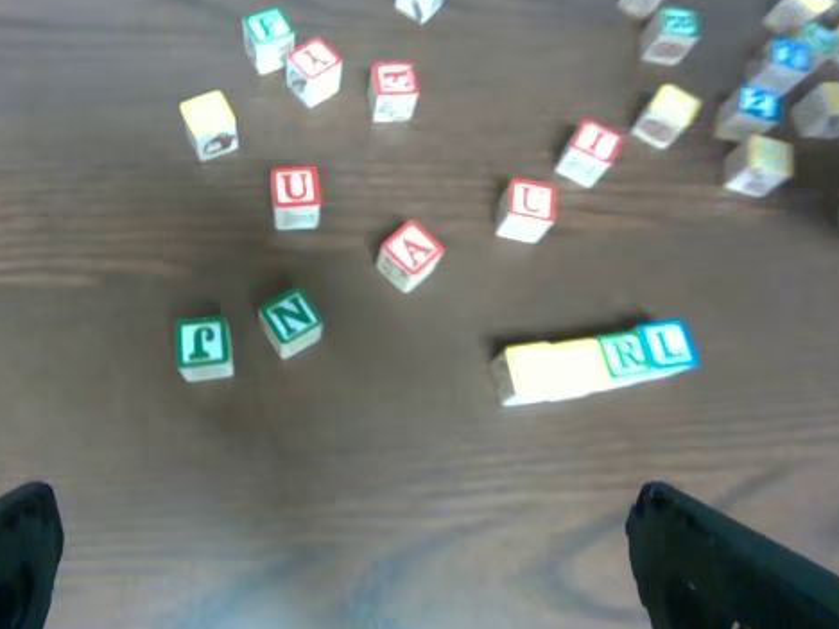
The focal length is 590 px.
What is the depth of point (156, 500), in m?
0.337
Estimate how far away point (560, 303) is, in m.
0.402
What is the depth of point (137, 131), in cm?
42.6
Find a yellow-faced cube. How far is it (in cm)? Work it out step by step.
Position in the image: (210, 119)
Opposite edges: (200, 95), (220, 155)
Size in the image = sqrt((220 - 200)^2 + (155 - 95)^2) = 63 px
Actual size: about 4.2 cm
Depth = focal length * actual size / size in the image = 590 * 4.2 / 63 = 39.3 cm
